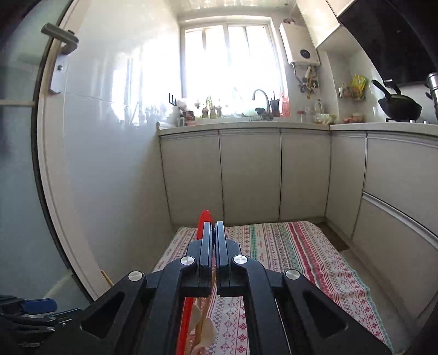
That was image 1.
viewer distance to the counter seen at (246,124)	0.990 meters.
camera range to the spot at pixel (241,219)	1.171 meters.
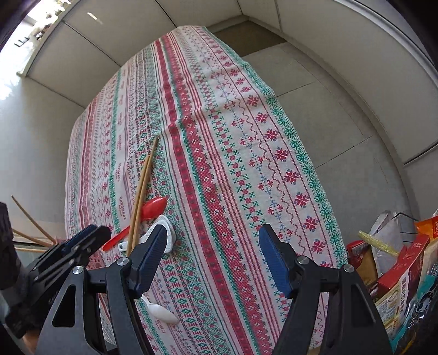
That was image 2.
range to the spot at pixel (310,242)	0.156 meters.
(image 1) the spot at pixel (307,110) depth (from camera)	1.305 meters.
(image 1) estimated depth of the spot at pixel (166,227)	1.128 meters.
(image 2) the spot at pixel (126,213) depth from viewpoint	0.257 meters.
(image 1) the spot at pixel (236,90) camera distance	1.505 meters.
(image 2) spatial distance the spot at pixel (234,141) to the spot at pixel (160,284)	0.232 meters.
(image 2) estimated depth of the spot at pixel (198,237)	0.204 meters.
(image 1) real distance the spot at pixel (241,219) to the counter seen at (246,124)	0.653 meters.
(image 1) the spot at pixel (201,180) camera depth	1.126 meters.
